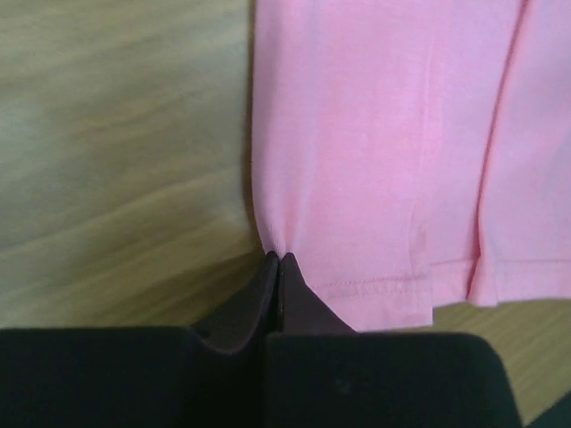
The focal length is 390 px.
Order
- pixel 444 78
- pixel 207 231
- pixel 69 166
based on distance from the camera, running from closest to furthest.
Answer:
1. pixel 69 166
2. pixel 207 231
3. pixel 444 78

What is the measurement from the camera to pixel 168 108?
128mm

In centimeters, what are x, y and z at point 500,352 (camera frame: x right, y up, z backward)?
(13.1, -8.5, -23.0)

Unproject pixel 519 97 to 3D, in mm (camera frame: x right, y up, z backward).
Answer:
(112, 56, -182)

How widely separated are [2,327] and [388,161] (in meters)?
0.151

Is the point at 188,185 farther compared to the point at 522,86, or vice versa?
the point at 522,86

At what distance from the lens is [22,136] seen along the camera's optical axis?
115 millimetres

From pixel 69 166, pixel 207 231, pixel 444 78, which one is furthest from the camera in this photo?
pixel 444 78

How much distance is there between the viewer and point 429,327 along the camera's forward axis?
0.653 feet

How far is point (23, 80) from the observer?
0.112m

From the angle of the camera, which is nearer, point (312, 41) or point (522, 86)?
point (312, 41)

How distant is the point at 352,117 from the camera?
0.496 feet

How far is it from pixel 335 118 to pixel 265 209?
0.145ft

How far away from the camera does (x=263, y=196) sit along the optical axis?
14.3 cm

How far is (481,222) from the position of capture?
0.192 metres

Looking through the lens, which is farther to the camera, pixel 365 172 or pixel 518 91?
pixel 518 91

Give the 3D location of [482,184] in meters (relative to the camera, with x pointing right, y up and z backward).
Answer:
(0.098, 0.015, -0.188)

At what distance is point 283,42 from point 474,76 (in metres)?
0.093

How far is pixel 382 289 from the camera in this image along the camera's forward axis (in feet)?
0.581

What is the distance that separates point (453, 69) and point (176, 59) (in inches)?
4.52

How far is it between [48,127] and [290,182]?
0.079 metres

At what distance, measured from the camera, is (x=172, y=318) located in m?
0.144

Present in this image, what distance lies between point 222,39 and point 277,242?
0.075 meters
